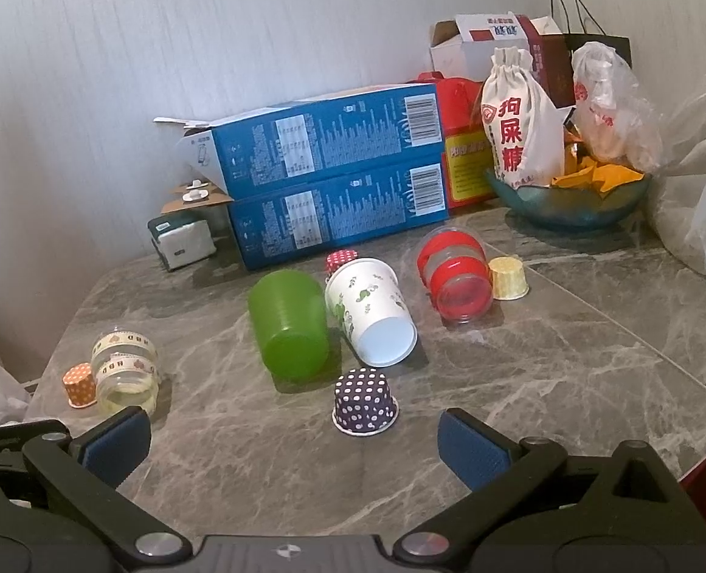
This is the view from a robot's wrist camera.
<question>camera to the spot at pixel (216, 195) longer than camera to the spot at pixel (214, 93)?</question>
<answer>no</answer>
<question>Using depth, how far is the spot at pixel (216, 195) from the spot at pixel (214, 93)? Answer in a sentence.</question>
<answer>In the real scene, the spot at pixel (216, 195) and the spot at pixel (214, 93) are separated by 266 mm, point to point.</answer>
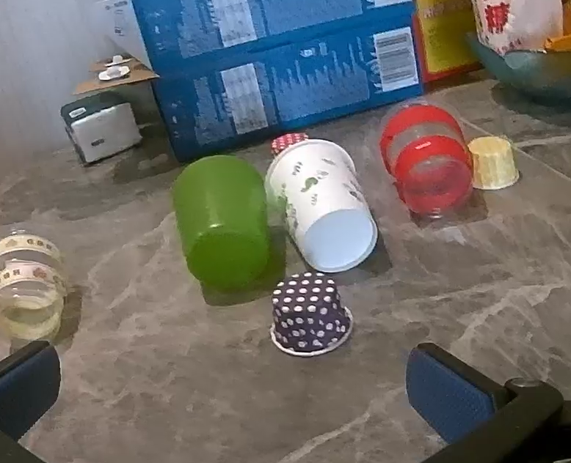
<question>camera to the spot at pixel (144, 436) longer than camera to the spot at pixel (150, 363)?</question>
<answer>no</answer>
<question>Using depth, how far is the spot at pixel (359, 228) from the spot at pixel (150, 363)? Answer in a sentence.</question>
<answer>In the real scene, the spot at pixel (359, 228) and the spot at pixel (150, 363) are separated by 161 mm, point to point.</answer>
